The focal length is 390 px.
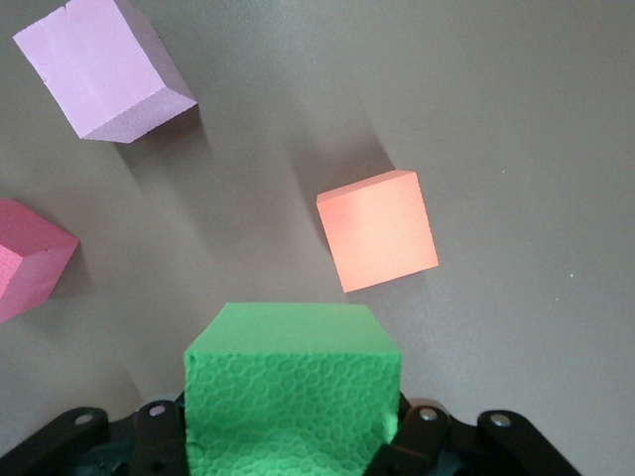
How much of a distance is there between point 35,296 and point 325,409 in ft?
0.90

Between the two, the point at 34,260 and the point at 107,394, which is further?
the point at 107,394

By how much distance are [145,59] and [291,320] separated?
175mm

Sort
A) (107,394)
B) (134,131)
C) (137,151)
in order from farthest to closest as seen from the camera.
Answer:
(107,394) > (137,151) > (134,131)

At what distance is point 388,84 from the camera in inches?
10.71

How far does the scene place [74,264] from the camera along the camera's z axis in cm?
29.7

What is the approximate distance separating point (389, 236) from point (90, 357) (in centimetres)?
26.2

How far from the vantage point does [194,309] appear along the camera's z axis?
30.5 centimetres

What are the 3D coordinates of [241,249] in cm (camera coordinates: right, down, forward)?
(-6.1, 0.6, 29.6)

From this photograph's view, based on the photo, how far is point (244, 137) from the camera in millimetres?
279

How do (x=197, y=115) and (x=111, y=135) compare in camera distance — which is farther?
(x=197, y=115)

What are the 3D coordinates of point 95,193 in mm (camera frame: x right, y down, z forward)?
(-169, -36, 286)

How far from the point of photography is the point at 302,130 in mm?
278

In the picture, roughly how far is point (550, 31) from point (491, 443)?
0.931 ft

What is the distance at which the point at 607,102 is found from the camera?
0.902 feet

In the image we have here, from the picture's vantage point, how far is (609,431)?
32.7 centimetres

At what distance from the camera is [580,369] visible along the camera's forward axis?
0.32 meters

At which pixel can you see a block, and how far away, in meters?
[293, 387], 0.108 meters
